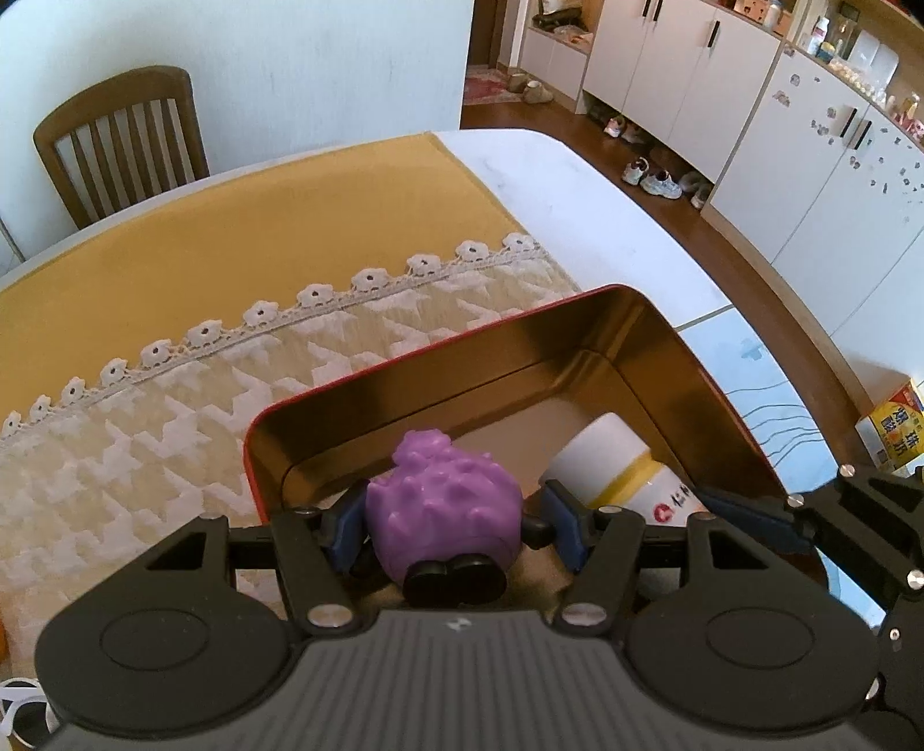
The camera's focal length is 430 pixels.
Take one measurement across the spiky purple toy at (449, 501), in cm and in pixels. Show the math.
Physical span ≈ 4.8 cm
Endpoints: (365, 512), (520, 492)
Span in the image = √((520 - 365)² + (512 - 492)²) = 156 px
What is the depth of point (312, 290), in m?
0.24
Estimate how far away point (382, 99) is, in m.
0.91
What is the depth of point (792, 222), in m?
1.24
